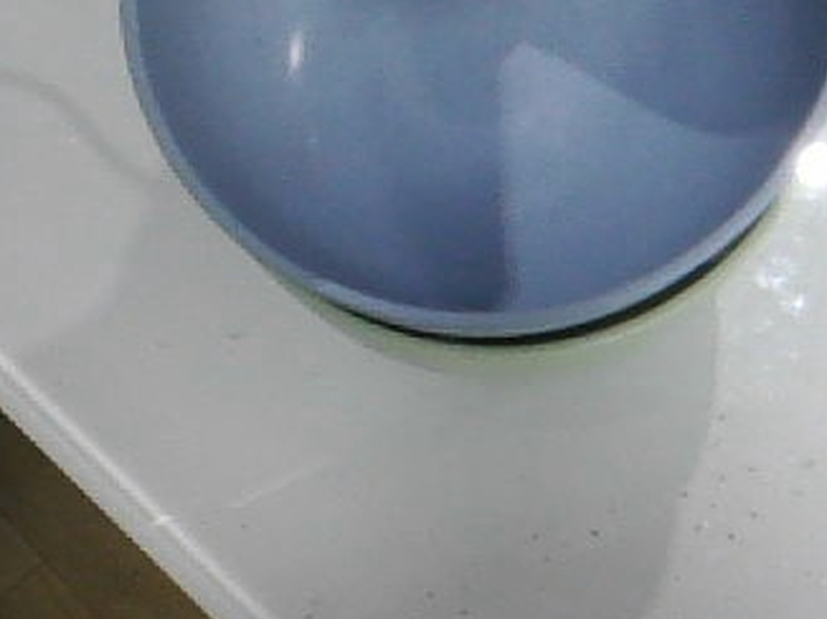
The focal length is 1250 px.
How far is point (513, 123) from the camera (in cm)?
31.1
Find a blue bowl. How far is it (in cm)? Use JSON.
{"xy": [480, 115], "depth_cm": 31.0}
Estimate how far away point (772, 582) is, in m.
0.295
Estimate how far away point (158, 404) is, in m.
0.315
